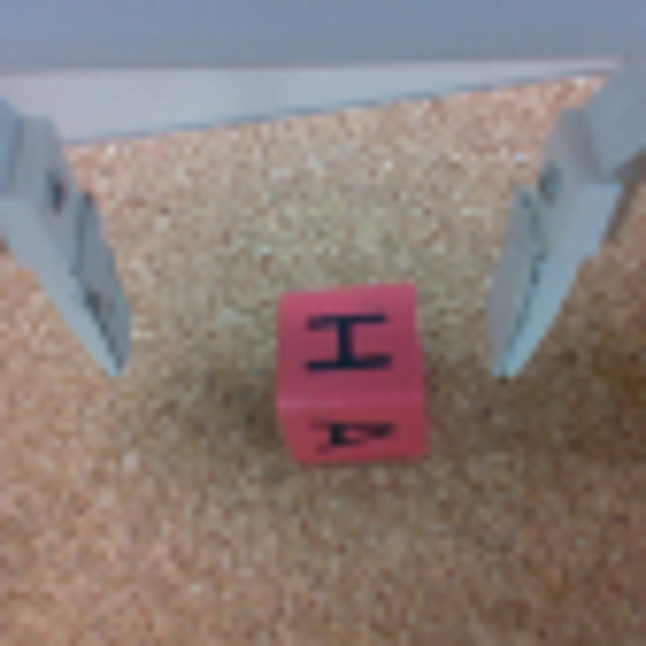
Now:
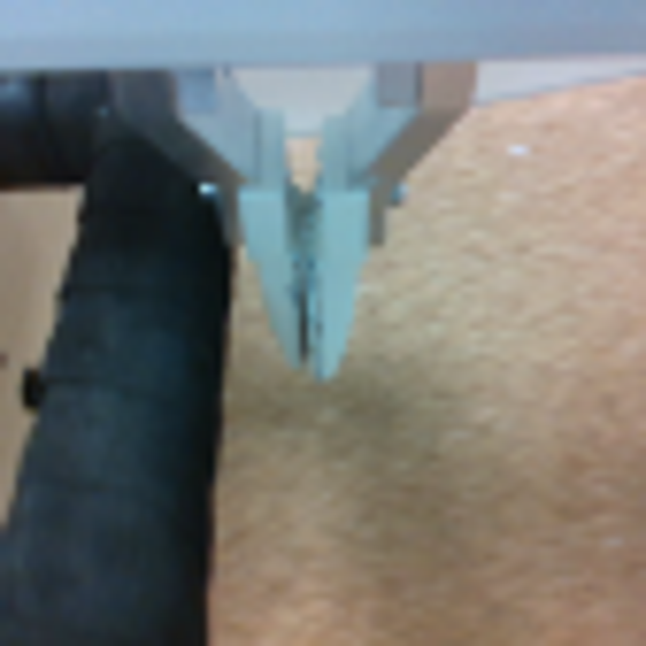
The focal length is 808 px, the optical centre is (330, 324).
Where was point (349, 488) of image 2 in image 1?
out of view
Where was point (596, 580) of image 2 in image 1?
out of view
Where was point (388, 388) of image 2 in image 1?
out of view
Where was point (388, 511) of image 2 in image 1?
out of view
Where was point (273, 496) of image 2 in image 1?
out of view
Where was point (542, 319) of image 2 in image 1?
out of view
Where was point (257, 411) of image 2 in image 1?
out of view
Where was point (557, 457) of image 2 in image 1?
out of view
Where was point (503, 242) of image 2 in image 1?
out of view
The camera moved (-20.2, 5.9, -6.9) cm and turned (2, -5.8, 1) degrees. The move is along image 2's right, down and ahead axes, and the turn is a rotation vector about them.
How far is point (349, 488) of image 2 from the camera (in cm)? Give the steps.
Same point in image 1: out of view, so can't triangulate
Estimated depth ≈ 27.9 cm
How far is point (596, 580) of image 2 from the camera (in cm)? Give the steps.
Same point in image 1: out of view, so can't triangulate
Estimated depth ≈ 24.8 cm
